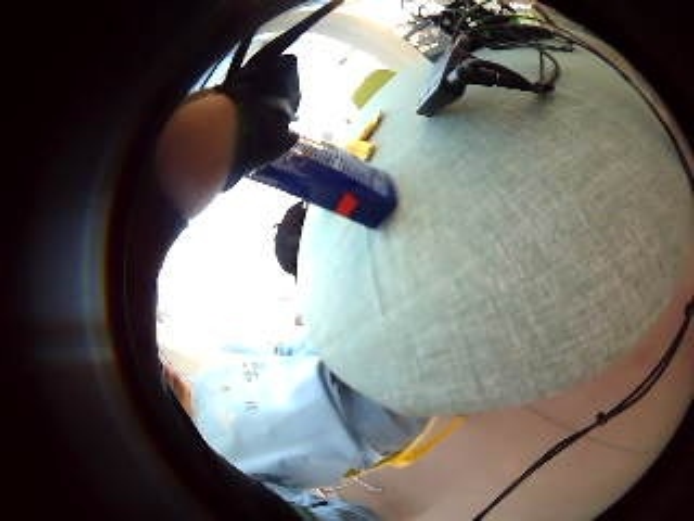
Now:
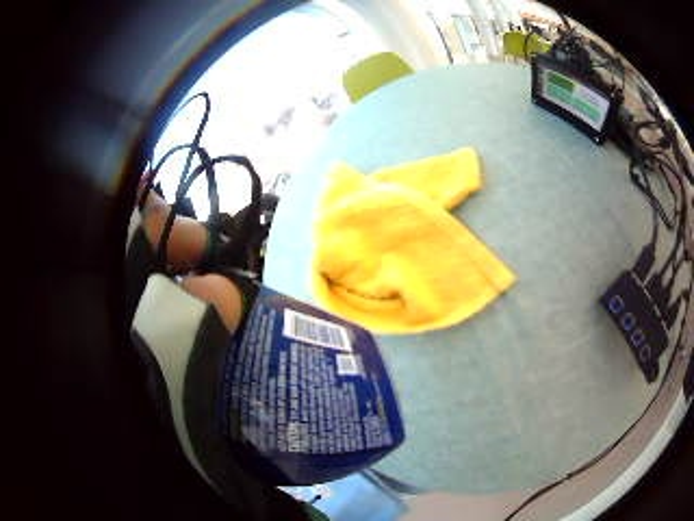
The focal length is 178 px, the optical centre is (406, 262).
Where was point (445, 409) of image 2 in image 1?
[345, 233]
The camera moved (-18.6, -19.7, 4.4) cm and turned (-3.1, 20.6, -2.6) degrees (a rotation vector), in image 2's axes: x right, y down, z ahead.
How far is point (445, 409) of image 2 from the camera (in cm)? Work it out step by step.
In image 1: (345, 233)
Lens distortion: too large to triangulate
Depth ≈ 13.2 cm
